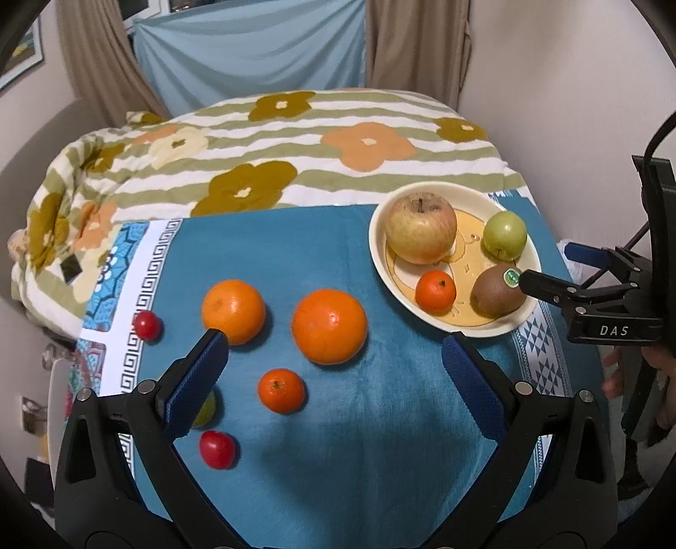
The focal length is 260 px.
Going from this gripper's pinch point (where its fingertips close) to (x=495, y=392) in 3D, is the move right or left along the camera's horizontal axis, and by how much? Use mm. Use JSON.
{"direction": "right", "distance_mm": 51}

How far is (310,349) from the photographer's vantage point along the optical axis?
0.610ft

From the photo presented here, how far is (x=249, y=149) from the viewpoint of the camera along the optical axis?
0.755 meters

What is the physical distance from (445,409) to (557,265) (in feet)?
0.809

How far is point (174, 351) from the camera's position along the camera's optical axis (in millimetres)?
214

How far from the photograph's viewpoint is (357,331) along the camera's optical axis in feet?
0.618

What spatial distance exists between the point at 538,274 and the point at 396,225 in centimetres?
13.2

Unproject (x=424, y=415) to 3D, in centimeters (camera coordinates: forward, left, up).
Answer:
(18.1, -7.4, -13.3)

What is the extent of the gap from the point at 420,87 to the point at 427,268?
1400 mm

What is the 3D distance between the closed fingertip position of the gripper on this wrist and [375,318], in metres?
0.114

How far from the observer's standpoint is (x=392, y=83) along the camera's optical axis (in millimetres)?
1139

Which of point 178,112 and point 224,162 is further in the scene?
point 178,112

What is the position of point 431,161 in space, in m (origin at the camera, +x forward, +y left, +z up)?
(0.703, -0.283, 0.292)

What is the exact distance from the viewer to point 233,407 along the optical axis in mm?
186

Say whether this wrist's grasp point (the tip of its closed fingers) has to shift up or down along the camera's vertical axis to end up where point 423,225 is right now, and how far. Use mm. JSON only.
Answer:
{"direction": "up", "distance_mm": 64}

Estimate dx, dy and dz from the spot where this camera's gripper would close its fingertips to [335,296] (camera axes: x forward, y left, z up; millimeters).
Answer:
(68, 1, 6)

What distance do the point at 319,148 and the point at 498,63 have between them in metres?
0.924

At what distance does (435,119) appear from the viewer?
0.877 meters

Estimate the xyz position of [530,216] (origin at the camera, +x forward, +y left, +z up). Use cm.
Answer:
(30.7, -29.1, 6.3)

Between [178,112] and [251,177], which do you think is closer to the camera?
[251,177]

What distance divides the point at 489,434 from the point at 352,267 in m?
0.219

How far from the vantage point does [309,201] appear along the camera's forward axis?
59.7 cm

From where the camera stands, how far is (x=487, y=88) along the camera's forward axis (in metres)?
0.866

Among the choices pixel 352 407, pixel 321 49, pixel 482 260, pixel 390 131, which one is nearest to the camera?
pixel 352 407

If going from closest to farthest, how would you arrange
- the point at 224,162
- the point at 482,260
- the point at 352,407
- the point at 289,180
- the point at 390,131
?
the point at 352,407 → the point at 482,260 → the point at 289,180 → the point at 224,162 → the point at 390,131

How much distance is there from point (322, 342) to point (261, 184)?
0.555 meters
